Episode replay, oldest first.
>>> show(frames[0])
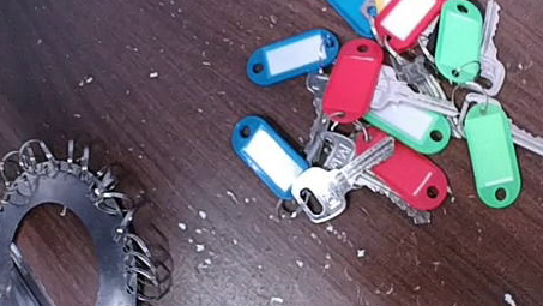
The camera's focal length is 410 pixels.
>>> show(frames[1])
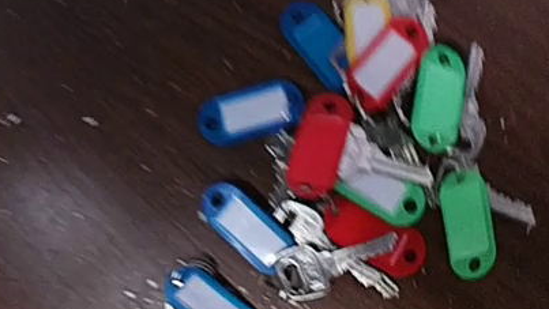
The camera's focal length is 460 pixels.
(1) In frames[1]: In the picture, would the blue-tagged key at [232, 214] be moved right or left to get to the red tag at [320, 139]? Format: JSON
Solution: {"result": "right"}
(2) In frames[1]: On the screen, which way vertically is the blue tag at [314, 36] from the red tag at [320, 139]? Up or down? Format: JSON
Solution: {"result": "up"}
